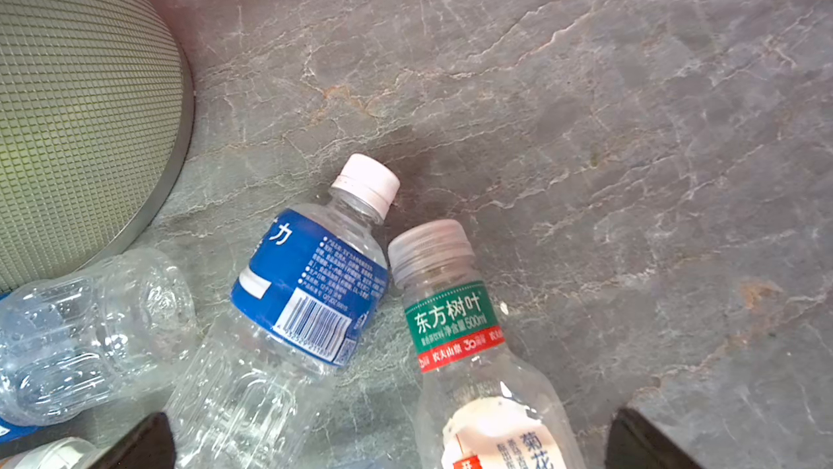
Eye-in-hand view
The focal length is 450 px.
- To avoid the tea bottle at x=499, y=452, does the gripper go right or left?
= left
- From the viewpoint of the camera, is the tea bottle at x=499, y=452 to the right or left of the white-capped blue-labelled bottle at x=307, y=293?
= right
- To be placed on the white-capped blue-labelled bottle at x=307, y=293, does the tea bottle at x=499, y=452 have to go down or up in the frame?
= up
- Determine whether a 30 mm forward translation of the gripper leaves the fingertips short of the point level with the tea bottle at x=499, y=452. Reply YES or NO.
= YES.
